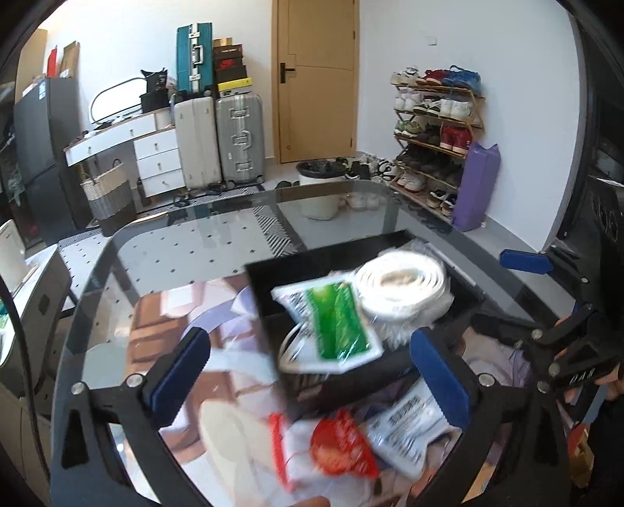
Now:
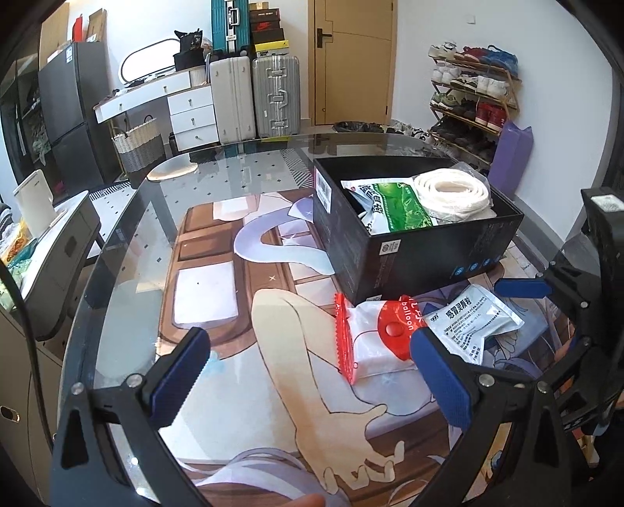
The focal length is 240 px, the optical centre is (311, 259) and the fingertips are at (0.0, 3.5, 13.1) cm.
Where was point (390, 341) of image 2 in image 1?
[321, 463]
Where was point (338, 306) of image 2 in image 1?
[273, 426]
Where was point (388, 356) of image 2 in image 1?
[321, 474]
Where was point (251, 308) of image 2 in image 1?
[198, 420]
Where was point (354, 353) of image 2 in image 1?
[288, 472]
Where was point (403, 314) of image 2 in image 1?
[335, 437]
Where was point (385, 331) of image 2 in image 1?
[317, 454]
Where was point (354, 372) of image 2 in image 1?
[291, 485]
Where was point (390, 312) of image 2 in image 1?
[322, 437]
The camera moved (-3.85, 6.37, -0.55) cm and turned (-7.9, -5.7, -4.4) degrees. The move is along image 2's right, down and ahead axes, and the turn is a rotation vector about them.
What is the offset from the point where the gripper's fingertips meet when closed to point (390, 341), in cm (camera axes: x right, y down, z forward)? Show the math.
In image 1: (321, 463)
Lens distortion: too large to triangulate
Estimated depth ≈ 13.4 cm
Right of the camera ≈ 4.8 cm
Down from the camera ≈ 5.0 cm
From the fingertips = (right, down, depth) − fingertips = (4.8, 5.0, 13.4) − (0.0, 3.5, 13.1) = (4.8, 1.5, 0.3) cm
Between the fingers? maybe
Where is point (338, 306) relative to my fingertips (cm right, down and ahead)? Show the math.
In image 1: (273, 426)
Lens distortion: too large to triangulate
Estimated depth ≈ 15.8 cm
Right of the camera = (x − centre x) × depth ÷ focal length = (338 − 311) × 15.8 ÷ 240 = 1.8 cm
Down from the camera = (y − centre y) × depth ÷ focal length = (306 − 259) × 15.8 ÷ 240 = 3.1 cm
From the fingertips = (right, down, depth) − fingertips = (1.8, 3.1, 15.8) − (0.0, 3.5, 13.1) = (1.8, -0.4, 2.7) cm
Between the fingers? no
